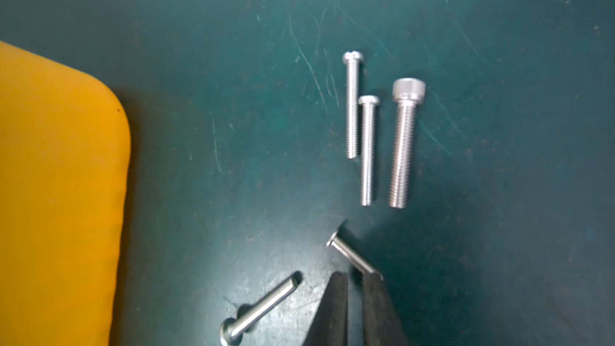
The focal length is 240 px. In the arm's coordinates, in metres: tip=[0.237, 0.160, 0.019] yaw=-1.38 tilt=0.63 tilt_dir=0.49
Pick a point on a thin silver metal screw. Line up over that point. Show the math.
Thin silver metal screw: at (369, 101)
Spot straight below the gripper: (350, 281)
Offset right in the picture ≈ 0.011 m
Offset up in the picture ≈ 0.071 m
Picture right, in the arm's axes = (cos(yaw), sin(yaw)) = (cos(-1.38), sin(-1.38)) = (0.190, -0.982)
Picture up, in the arm's axes = (-sin(yaw), cos(yaw)) = (0.982, 0.190)
Move = offset right × picture right + offset up × picture up = 0.011 × (0.190, -0.982) + 0.071 × (0.982, 0.190) = (0.072, 0.003) m
New position = tip + move = (0.237, 0.160) + (0.072, 0.003) = (0.309, 0.163) m
Length of the move = √(0.072² + 0.003²) = 0.072 m
Lined up before moving (within 0.02 m)? 0.072 ≥ 0.02, so no
